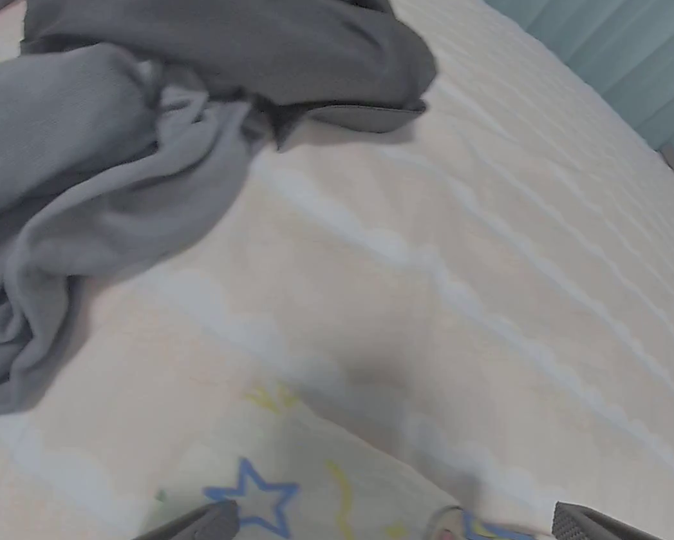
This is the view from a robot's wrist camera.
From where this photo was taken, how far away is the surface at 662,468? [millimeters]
Looks like 152 mm.
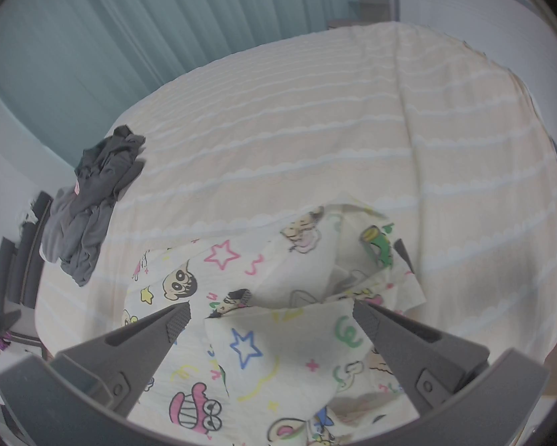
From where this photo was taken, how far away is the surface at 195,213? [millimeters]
Looks like 229 mm.
